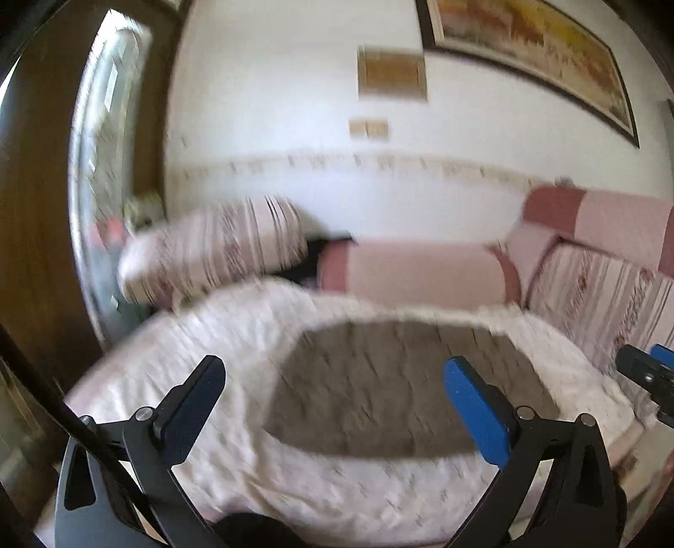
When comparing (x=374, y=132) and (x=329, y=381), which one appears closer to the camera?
(x=329, y=381)

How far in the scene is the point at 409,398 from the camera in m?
0.372

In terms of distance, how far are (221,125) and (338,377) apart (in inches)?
51.40

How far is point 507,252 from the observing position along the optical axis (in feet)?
3.457

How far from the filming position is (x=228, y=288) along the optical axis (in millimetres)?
906

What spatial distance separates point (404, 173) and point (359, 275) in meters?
0.545

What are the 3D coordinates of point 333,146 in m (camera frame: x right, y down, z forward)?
(-0.008, -0.617, 1.073)

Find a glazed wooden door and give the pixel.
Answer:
(105,169)

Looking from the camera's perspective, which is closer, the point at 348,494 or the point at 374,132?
the point at 348,494

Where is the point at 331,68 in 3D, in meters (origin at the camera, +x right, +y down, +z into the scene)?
(-0.018, -1.034, 0.940)

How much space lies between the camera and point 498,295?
88.6 cm

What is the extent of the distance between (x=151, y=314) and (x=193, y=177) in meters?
0.756

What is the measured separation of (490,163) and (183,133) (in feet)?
5.348

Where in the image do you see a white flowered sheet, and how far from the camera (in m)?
(236, 337), 0.693 m

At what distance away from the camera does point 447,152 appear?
1.023 m

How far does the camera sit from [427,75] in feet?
2.956

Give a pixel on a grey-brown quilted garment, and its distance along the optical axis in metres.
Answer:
[405, 388], 0.391 metres

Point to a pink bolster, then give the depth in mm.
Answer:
[421,270], 923 mm

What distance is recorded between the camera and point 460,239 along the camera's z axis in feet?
3.741

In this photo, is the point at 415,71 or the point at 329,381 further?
the point at 415,71

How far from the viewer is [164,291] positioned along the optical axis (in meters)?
0.839
